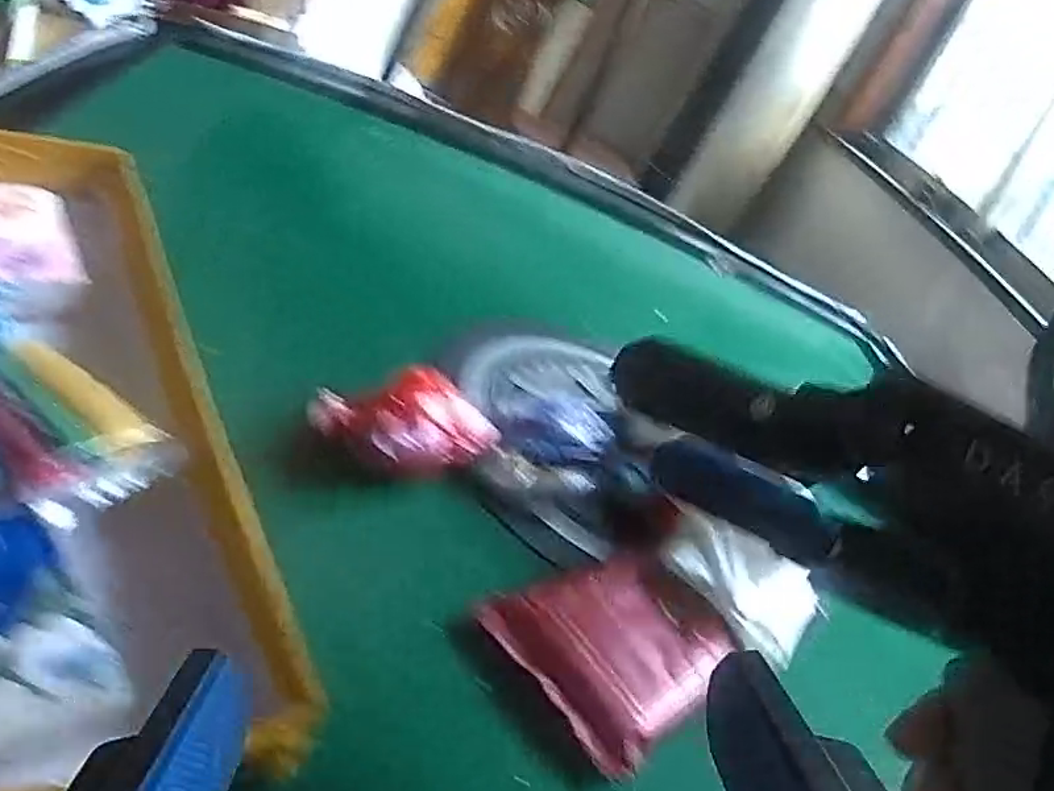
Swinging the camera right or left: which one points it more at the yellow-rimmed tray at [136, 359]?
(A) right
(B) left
(B)
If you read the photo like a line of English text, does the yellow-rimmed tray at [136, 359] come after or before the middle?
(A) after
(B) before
(B)
